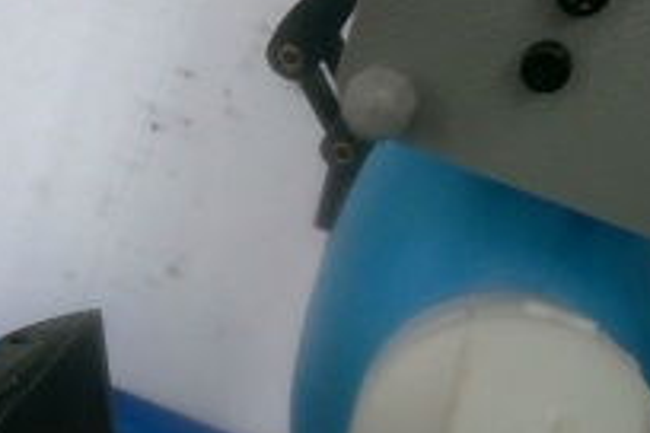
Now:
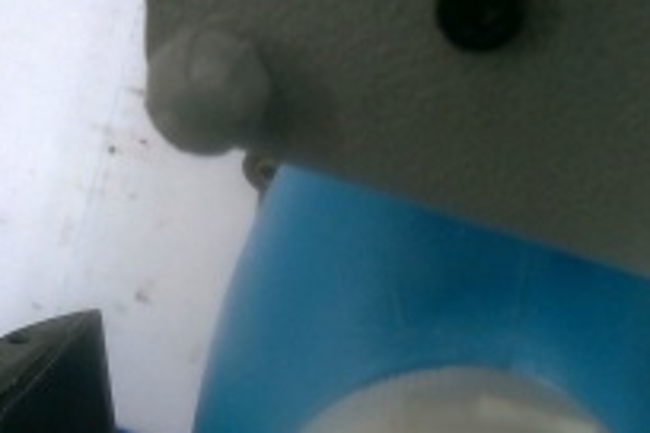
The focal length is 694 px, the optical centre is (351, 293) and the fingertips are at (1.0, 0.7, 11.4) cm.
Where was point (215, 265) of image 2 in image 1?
[247, 245]
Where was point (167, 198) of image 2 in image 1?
[205, 178]
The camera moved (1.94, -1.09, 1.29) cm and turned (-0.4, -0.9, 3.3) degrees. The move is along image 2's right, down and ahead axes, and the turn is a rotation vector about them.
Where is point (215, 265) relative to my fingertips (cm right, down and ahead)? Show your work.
Same point in image 1: (247, 245)
Lens distortion: small
Corrected for the turn = (247, 245) rotated by (0.4, 0.9, -3.3) degrees = (255, 246)
Shift in x = 255 − 215 = 40 px
Pixels from centre = 255 − 351 = -96 px
Depth = (focal length × move right − pixels from centre × move ahead) ÷ shift = (694 × 1.94 − (-96) × 1.29) ÷ 40 = (1346.36 − (-123.84)) ÷ 40 = 1470.2 ÷ 40 = 36.8 cm
Right of the camera = (x − centre x) × depth ÷ focal length = (215 − 351) × 36.8 ÷ 694 = -7.2 cm
Down from the camera = (y − centre y) × depth ÷ focal length = (265 − 293) × 36.8 ÷ 694 = -1.5 cm
From the fingertips = (right, down, depth) − fingertips = (-7.2, -1.5, 36.8) − (1.0, 0.7, 11.4) = (-8.2, -2.2, 25.4) cm
Between the fingers? no
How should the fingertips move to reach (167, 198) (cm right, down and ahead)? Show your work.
Same point in image 1: (205, 178)
Lens distortion: small
Corrected for the turn = (205, 178) rotated by (0.4, 0.9, -3.3) degrees = (210, 182)
Shift in x = 210 − 167 = 43 px
Pixels from centre = 210 − 351 = -141 px
Depth = (focal length × move right − pixels from centre × move ahead) ÷ shift = (694 × 1.94 − (-141) × 1.29) ÷ 43 = (1346.36 − (-181.89)) ÷ 43 = 1528.25 ÷ 43 = 35.5 cm
Right of the camera = (x − centre x) × depth ÷ focal length = (167 − 351) × 35.5 ÷ 694 = -9.4 cm
Down from the camera = (y − centre y) × depth ÷ focal length = (198 − 293) × 35.5 ÷ 694 = -4.9 cm
From the fingertips = (right, down, depth) − fingertips = (-9.4, -4.9, 35.5) − (1.0, 0.7, 11.4) = (-10.4, -5.6, 24.1) cm
Between the fingers? no
